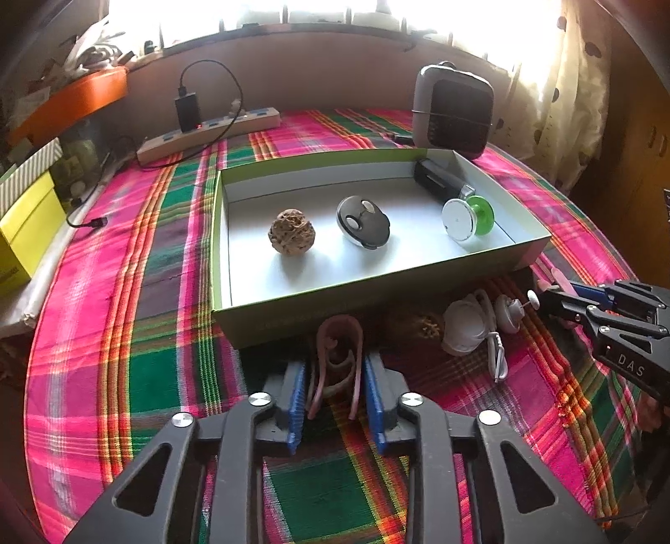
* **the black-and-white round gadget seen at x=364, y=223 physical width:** 4.1 cm
